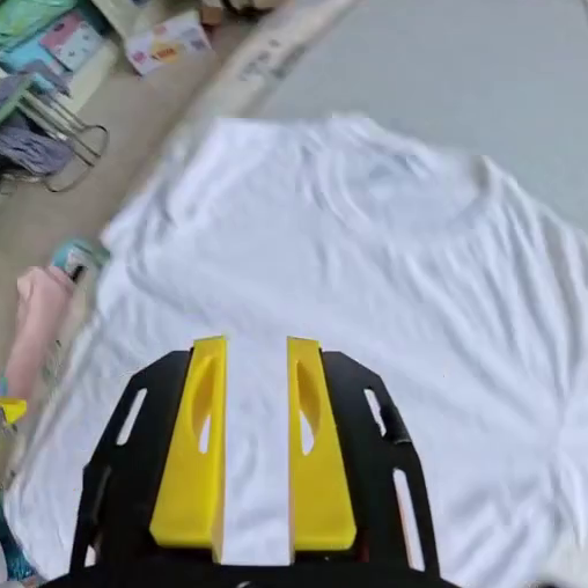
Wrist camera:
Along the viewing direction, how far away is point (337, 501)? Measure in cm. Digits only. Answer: 6.0
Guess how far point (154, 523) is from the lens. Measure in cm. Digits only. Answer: 5.1
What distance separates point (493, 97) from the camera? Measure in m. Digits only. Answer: 0.365
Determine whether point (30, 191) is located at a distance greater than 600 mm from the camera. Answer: yes
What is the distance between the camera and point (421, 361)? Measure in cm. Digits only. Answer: 27.5
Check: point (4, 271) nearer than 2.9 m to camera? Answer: yes
